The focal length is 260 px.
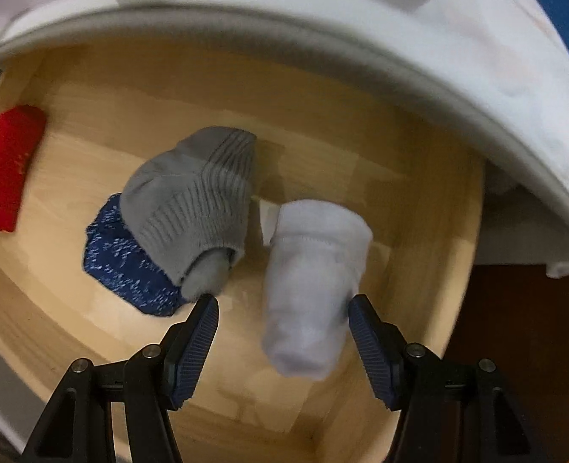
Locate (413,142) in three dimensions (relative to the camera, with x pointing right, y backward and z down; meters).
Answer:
(0.103, -0.180, -0.071)

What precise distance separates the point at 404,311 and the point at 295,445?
0.129 metres

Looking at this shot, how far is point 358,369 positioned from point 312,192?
0.412ft

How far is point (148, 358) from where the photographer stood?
0.068 metres

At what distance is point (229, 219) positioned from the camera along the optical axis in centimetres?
12.3

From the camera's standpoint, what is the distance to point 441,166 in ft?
0.450

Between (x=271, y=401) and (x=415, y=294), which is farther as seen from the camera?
(x=271, y=401)

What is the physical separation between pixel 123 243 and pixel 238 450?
0.151 metres

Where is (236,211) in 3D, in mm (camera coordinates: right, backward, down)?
(-24, -127, -10)

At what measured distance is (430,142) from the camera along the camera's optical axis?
16.0cm

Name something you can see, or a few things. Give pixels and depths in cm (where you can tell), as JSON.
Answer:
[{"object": "white rolled sock", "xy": [310, 283]}, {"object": "wooden drawer", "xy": [72, 83]}, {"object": "grey rolled sock", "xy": [195, 198], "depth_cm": 11.9}]

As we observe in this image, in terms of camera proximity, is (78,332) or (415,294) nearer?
(415,294)

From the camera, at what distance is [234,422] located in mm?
156

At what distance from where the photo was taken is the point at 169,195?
11.7 centimetres

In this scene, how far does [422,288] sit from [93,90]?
30.7cm

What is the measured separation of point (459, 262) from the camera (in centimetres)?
10.3

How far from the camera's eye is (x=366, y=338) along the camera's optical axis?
8.9 centimetres

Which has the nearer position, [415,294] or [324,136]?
[415,294]
